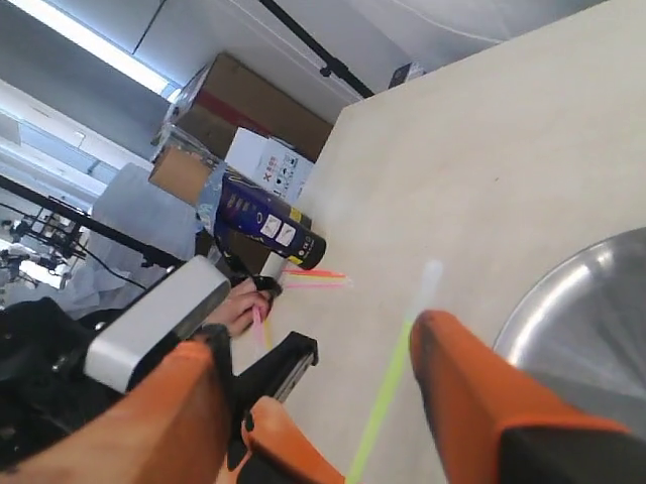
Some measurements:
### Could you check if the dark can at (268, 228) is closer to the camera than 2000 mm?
yes

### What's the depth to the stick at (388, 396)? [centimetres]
about 48.7 cm

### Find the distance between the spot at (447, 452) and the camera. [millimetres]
about 102 mm

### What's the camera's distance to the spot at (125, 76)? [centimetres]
about 196.4 cm

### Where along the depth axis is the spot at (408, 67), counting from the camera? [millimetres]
about 1144 mm

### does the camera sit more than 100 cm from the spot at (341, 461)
no

